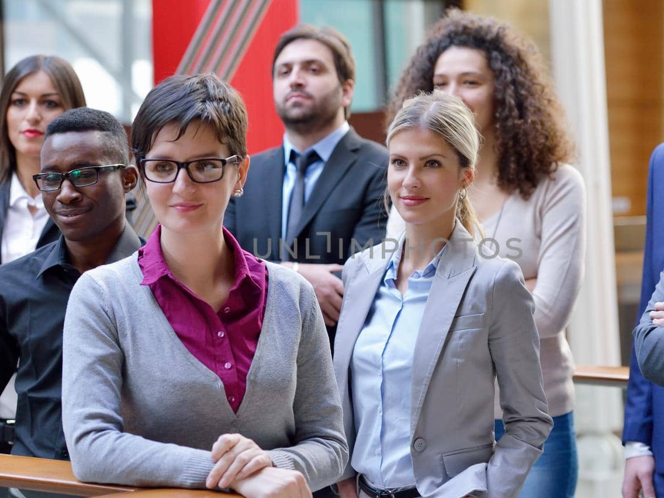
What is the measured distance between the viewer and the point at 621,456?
286 cm

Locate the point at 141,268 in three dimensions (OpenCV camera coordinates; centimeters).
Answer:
(-32, 3, 176)

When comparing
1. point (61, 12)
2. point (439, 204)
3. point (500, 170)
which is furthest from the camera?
point (61, 12)

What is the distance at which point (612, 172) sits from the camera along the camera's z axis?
9646mm

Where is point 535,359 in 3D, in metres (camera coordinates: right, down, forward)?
(0.40, 0.22, 2.04)

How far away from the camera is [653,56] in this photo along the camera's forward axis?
379 inches

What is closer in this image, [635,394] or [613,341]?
[635,394]

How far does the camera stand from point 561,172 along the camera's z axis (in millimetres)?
2658

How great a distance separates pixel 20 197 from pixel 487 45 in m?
1.29

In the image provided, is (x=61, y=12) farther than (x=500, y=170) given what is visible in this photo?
Yes

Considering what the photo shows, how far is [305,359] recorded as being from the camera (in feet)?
5.97

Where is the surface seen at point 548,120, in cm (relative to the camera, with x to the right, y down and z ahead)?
(57, -34, 271)

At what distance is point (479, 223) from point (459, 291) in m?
0.43

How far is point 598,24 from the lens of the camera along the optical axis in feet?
15.7

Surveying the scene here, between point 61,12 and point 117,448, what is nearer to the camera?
point 117,448

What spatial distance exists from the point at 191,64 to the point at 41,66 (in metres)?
0.89

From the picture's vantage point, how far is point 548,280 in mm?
2490

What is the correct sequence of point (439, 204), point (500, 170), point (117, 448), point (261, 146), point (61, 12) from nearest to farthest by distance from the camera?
point (117, 448) < point (439, 204) < point (500, 170) < point (261, 146) < point (61, 12)

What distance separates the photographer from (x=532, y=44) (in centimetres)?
287

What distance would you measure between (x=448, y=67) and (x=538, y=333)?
82 cm

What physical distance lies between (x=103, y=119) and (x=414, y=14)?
792 centimetres

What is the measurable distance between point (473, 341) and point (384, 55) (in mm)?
7966

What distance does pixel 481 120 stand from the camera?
2.69 m
